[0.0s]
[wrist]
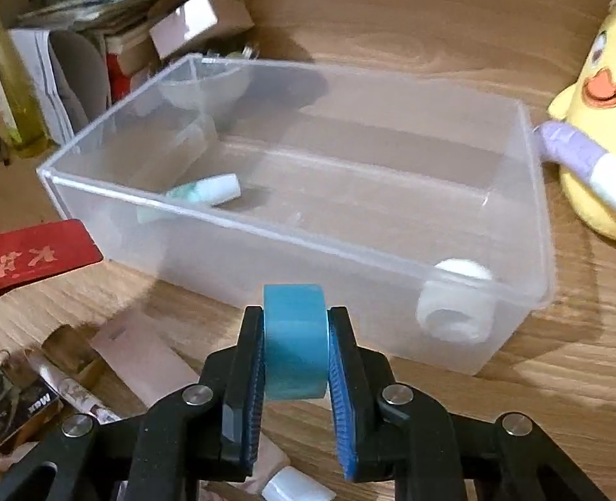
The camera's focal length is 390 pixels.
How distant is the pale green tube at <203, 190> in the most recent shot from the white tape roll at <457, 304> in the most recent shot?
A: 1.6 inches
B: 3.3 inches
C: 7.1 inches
C
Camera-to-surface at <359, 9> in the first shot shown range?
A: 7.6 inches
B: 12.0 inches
B
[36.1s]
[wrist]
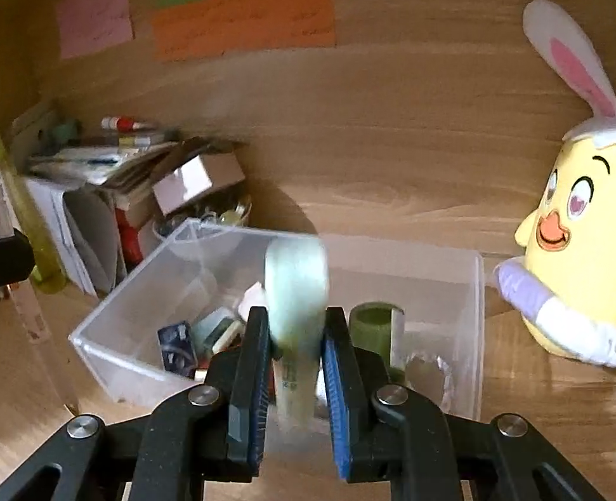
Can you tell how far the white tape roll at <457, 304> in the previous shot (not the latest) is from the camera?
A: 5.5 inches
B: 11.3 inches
A
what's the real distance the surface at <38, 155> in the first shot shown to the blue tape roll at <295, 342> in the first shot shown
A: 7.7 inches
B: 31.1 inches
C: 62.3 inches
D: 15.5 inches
D
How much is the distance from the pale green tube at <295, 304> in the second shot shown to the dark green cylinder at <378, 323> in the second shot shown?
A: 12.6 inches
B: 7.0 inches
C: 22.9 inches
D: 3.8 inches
B
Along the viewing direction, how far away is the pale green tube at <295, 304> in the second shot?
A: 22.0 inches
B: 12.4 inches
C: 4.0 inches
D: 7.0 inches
C
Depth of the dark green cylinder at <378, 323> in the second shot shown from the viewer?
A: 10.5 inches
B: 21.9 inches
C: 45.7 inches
A
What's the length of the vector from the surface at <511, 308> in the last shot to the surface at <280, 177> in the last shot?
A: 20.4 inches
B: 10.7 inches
B
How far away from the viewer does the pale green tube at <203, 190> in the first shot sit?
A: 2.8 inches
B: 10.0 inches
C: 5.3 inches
B
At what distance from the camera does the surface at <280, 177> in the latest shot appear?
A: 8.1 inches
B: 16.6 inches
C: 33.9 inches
B
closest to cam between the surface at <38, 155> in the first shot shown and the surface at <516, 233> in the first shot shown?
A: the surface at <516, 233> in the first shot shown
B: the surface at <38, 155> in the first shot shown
A
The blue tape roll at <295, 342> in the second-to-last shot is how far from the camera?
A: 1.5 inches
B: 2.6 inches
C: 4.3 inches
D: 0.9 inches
C
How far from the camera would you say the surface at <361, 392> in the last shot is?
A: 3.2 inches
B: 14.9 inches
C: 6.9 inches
A
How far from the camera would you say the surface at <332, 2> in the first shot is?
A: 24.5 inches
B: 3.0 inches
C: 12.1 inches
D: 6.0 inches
C
